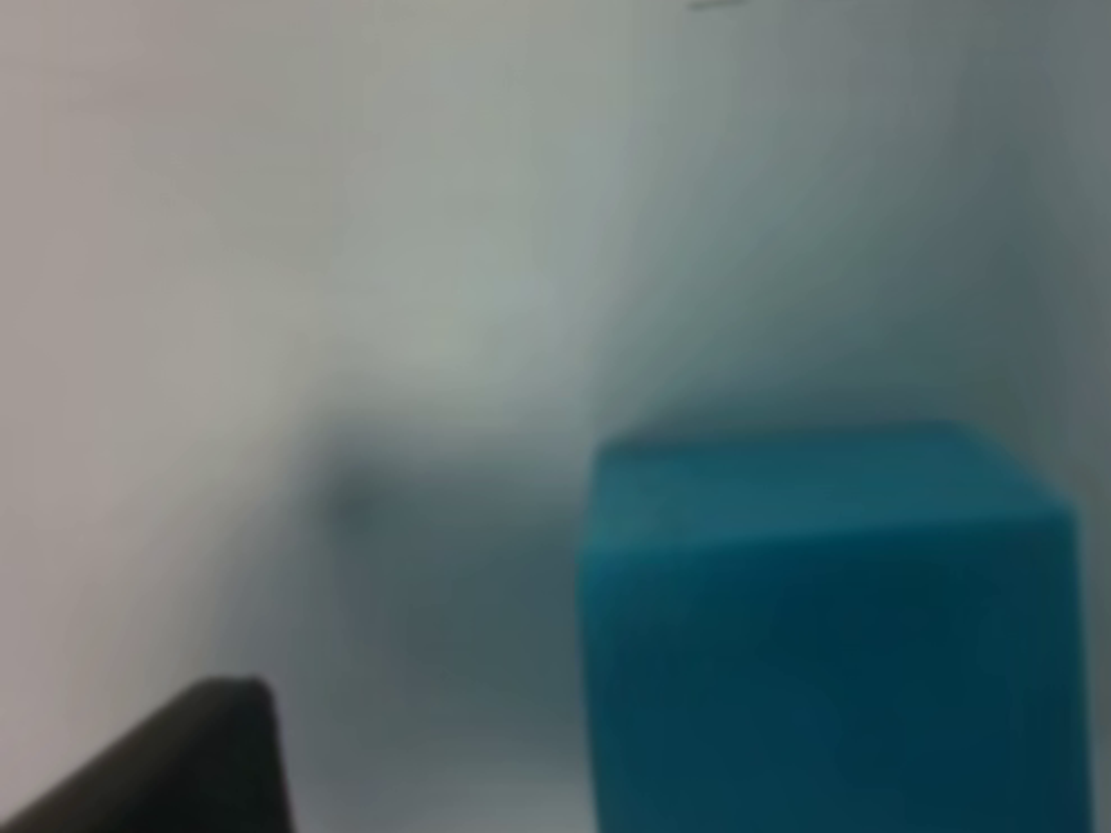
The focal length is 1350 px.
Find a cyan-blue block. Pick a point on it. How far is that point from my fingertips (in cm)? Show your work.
Where the fingertips would meet: at (765, 739), depth ≈ 12.0 cm
Cyan-blue block: at (836, 620), depth ≈ 10.3 cm
Forward = object depth − fingertip depth = 10.3 − 12.0 = -1.7 cm
Right of the fingertips ≈ 0.5 cm
Down from the fingertips ≈ -1.3 cm
Distance = √(forward² + right² + down²) = √((-1.7)² + 0.5² + (-1.3)²) = 2.2 cm
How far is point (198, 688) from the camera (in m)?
0.115
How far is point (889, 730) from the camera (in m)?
0.104
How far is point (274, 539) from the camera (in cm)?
12.9
